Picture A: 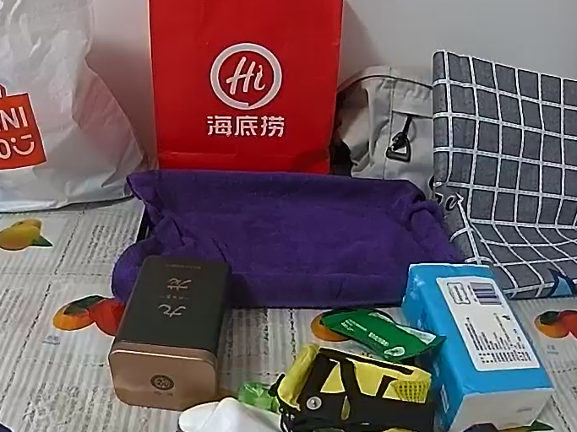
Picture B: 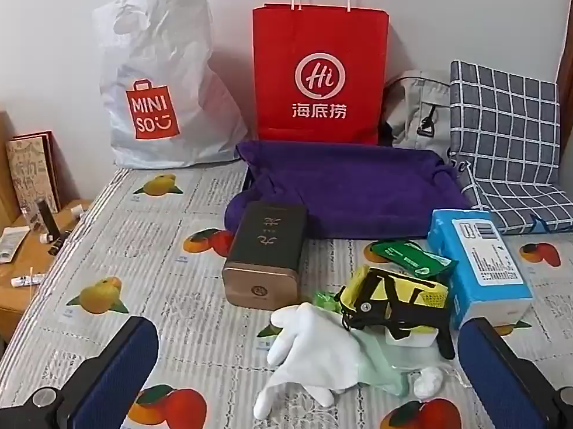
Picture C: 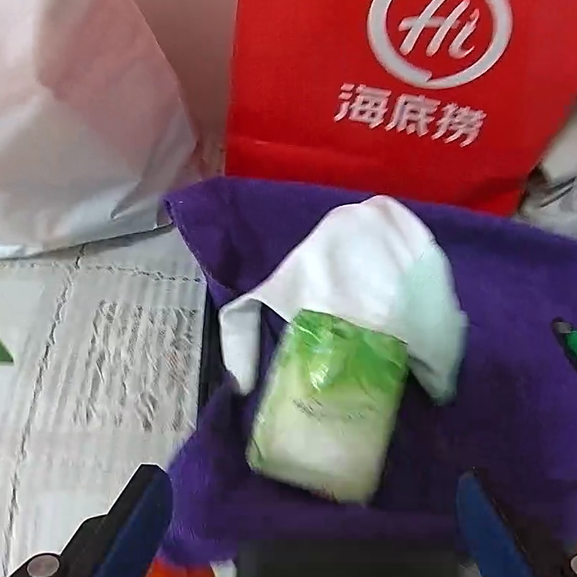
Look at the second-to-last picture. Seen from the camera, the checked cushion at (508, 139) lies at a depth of 58.4 cm.
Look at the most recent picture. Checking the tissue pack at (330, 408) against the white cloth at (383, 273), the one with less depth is the tissue pack.
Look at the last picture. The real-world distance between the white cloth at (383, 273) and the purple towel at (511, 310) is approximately 12.0 cm.
